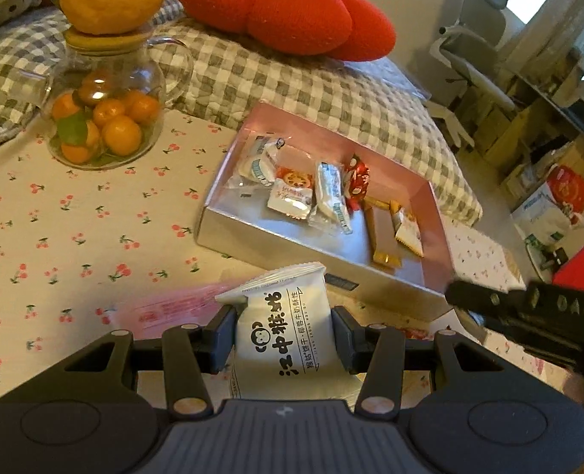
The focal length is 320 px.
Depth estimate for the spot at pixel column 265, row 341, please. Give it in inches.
5.0 inches
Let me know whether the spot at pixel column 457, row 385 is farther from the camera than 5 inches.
No
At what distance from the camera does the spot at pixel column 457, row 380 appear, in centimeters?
6.4 centimeters
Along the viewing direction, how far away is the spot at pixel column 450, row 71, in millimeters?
1717 millimeters
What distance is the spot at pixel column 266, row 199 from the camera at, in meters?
0.314 meters
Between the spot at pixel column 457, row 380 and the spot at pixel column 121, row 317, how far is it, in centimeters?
21.0 centimeters
